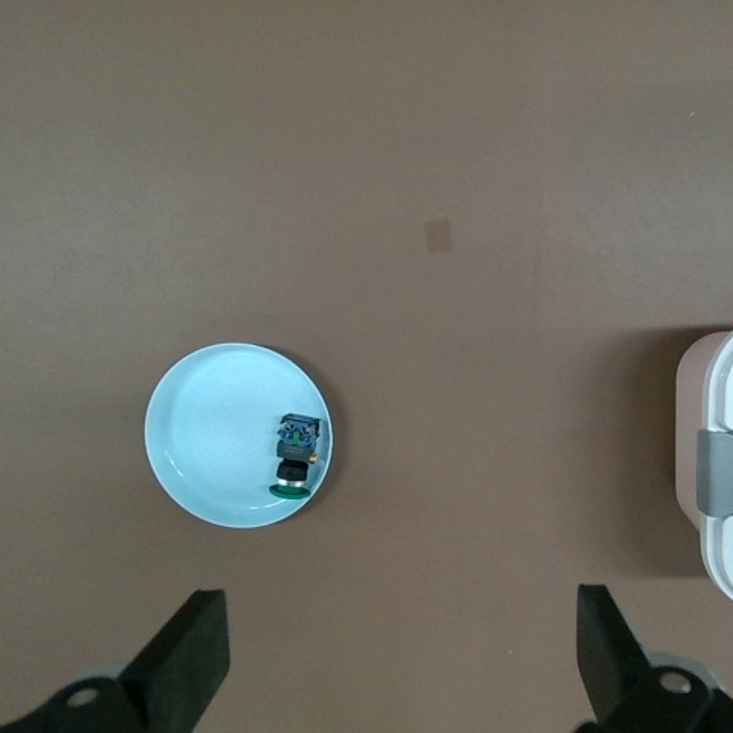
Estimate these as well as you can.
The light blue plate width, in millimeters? 184mm
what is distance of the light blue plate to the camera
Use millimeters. 588mm
